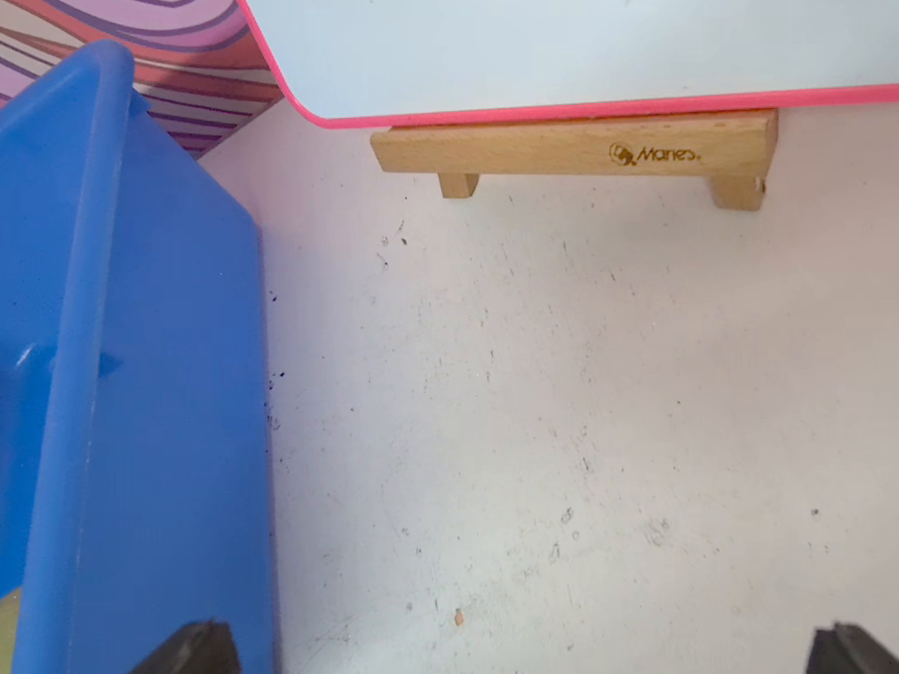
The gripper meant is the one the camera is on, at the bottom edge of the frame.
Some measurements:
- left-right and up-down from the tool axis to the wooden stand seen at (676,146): right 5.4 centimetres; up 4.0 centimetres
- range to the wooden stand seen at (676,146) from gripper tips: 18.9 centimetres
